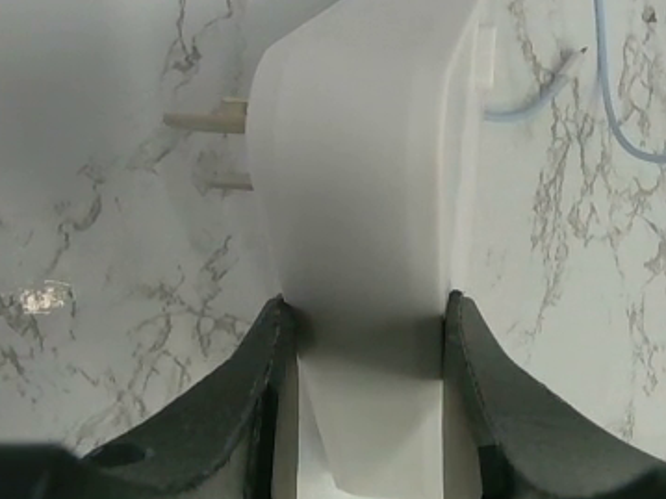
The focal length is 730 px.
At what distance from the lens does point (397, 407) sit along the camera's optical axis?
0.504ft

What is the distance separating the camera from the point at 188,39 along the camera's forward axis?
18.8 cm

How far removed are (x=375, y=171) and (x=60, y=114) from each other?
0.092m

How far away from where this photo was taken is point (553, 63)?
0.284 metres

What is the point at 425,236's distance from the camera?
0.117m

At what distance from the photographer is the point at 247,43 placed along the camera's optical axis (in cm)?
19.9

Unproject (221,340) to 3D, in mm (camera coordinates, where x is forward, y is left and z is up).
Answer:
(190, 28, -23)

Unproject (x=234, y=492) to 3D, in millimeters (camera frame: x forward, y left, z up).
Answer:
(66, 9, -22)

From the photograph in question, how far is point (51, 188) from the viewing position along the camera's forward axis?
166 millimetres

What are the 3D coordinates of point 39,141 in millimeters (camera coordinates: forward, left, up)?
(165, 65, 24)

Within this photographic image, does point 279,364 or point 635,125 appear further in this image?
point 635,125

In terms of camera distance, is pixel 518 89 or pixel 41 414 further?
pixel 518 89

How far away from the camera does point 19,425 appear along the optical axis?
161 mm

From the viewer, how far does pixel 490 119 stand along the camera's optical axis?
0.257 m

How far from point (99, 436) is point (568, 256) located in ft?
0.619

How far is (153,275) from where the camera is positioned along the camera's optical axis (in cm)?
18.0

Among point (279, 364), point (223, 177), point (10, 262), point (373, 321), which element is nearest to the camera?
point (279, 364)

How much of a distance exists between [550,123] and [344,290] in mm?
182

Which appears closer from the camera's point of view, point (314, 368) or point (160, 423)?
point (160, 423)

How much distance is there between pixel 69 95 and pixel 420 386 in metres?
0.103

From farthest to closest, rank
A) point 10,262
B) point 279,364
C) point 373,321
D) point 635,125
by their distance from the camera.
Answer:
point 635,125 → point 10,262 → point 373,321 → point 279,364

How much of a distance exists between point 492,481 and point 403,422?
9.1cm

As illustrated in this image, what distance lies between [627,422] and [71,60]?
257 millimetres
